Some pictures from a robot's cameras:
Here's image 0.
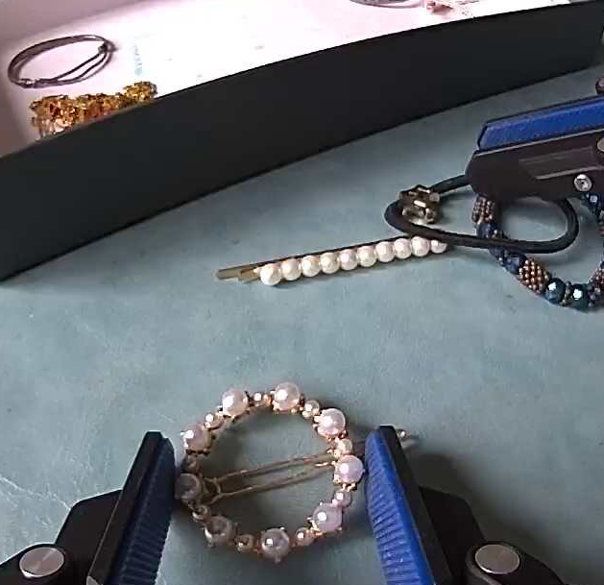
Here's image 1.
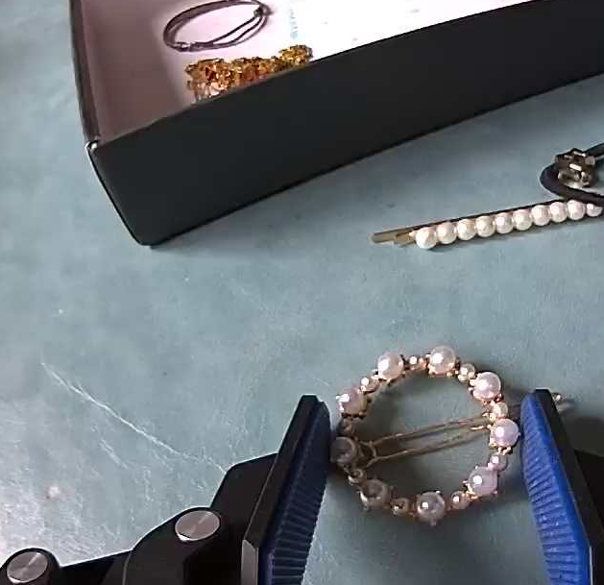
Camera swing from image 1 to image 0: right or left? right
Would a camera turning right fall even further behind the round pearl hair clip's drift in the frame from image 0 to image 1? no
